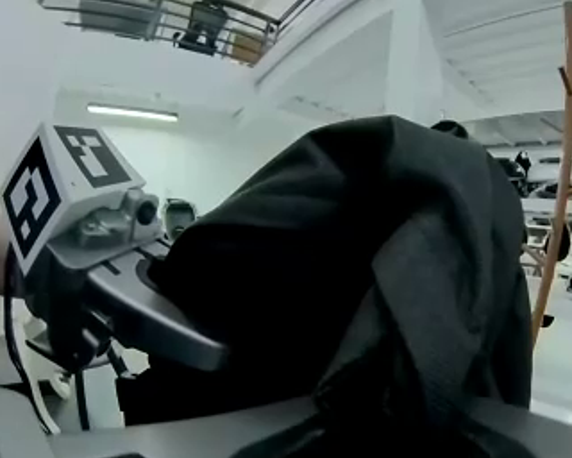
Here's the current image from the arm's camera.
Question: How far off is the coat rack at pixel <569, 118> from whoever took this picture (meters)? A rough figure will do.
Answer: 0.42

Question: How far off is the spot at <276, 95> from whoever took this picture (meters)? A rough figure will do.
Answer: 3.28

Question: How far off is the spot at <281, 179> from whoever took this picture (meters)? A rough figure will do.
Answer: 0.13

Question: How far off is the spot at <179, 178> from whoever took this picture (meters)? A rough figure will do.
Answer: 4.46

